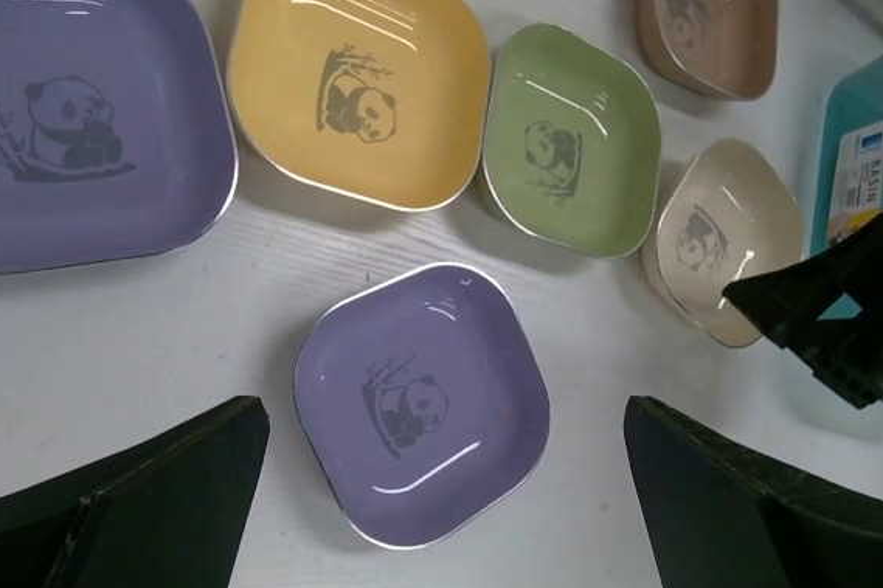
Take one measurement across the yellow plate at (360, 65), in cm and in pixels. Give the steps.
Actual span: about 14.4 cm
Opposite edges: (229, 62), (486, 97)
Span in pixels = sqrt((486 - 229)^2 + (97 - 62)^2) = 259 px
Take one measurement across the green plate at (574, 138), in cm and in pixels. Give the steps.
Actual span: about 13.5 cm
Opposite edges: (559, 243), (589, 45)
Span in pixels = sqrt((589 - 559)^2 + (243 - 45)^2) = 200 px
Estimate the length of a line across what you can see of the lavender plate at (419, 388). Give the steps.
Actual span: about 14.0 cm
Opposite edges: (317, 454), (533, 355)
Span in pixels = sqrt((533 - 317)^2 + (454 - 355)^2) = 238 px
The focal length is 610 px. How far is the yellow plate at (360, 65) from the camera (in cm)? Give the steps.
Depth = focal length * actual span / span in pixels = 610 * 14.4 / 259 = 33.9 cm
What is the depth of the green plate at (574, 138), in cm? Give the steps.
Depth = focal length * actual span / span in pixels = 610 * 13.5 / 200 = 41.2 cm
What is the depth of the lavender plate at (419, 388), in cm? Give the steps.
Depth = focal length * actual span / span in pixels = 610 * 14.0 / 238 = 35.9 cm
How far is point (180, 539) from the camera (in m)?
0.106
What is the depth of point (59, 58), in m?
0.282
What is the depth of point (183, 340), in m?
0.307
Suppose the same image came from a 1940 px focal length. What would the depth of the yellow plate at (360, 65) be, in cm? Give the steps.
Depth = focal length * actual span / span in pixels = 1940 * 14.4 / 259 = 107.9 cm
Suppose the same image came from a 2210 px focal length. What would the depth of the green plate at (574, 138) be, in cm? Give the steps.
Depth = focal length * actual span / span in pixels = 2210 * 13.5 / 200 = 149.2 cm
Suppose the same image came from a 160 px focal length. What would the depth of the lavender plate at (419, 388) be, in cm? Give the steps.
Depth = focal length * actual span / span in pixels = 160 * 14.0 / 238 = 9.4 cm
